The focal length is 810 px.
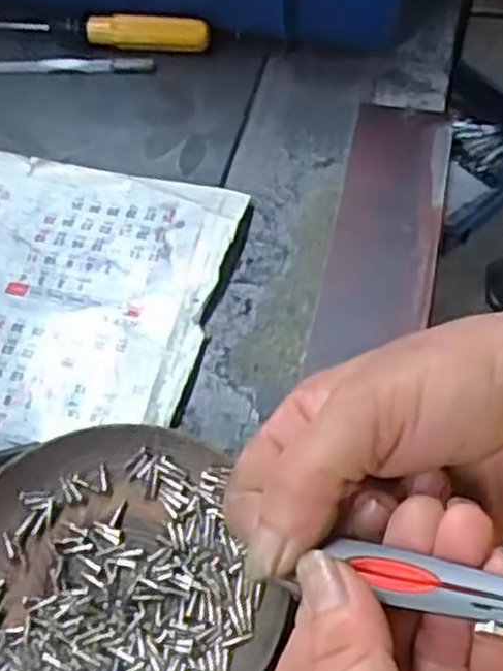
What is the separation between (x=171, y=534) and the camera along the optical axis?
29.2 centimetres

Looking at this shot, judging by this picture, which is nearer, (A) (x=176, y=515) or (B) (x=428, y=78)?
(A) (x=176, y=515)

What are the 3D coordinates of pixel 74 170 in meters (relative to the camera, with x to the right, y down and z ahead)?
(-0.084, -0.078, 0.408)

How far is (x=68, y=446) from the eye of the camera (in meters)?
0.306

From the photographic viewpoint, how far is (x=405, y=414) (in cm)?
21.5

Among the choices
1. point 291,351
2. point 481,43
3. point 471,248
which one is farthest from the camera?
point 481,43

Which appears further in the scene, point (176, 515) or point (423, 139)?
point (423, 139)

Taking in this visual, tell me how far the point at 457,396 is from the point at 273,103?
0.843ft

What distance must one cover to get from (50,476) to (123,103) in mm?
220

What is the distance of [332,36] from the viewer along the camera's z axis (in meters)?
0.441

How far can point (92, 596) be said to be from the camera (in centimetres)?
28.0

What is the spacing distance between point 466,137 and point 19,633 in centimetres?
114.4

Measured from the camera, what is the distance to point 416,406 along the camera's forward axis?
21.5 cm

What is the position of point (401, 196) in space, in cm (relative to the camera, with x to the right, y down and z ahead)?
(7.1, -6.5, 38.5)

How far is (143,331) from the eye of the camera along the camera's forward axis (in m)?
0.350

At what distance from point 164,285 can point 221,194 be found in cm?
5.6

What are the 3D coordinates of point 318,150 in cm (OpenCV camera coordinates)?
(3.4, -9.1, 40.9)

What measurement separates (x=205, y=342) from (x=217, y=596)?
11.2 centimetres

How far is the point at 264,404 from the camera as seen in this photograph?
1.078 feet

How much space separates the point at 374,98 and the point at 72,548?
0.895 feet

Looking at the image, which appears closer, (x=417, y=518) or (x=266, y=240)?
(x=417, y=518)

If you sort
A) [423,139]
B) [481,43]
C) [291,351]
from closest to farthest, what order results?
[291,351], [423,139], [481,43]

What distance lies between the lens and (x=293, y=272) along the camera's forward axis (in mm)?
366
